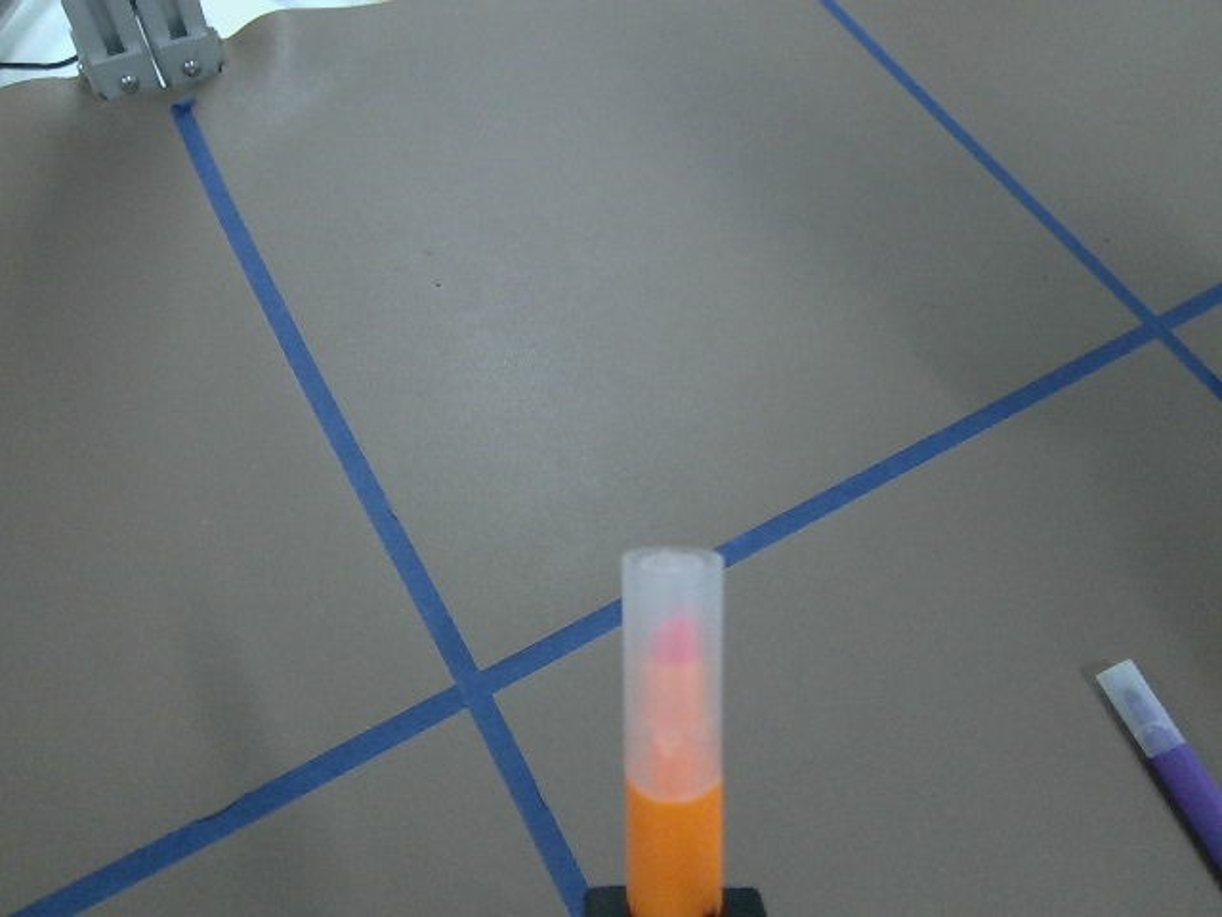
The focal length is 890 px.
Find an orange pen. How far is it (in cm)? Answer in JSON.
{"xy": [673, 583], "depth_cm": 13.9}
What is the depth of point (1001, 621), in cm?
37.4
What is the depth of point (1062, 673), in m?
0.365
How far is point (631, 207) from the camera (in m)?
0.471
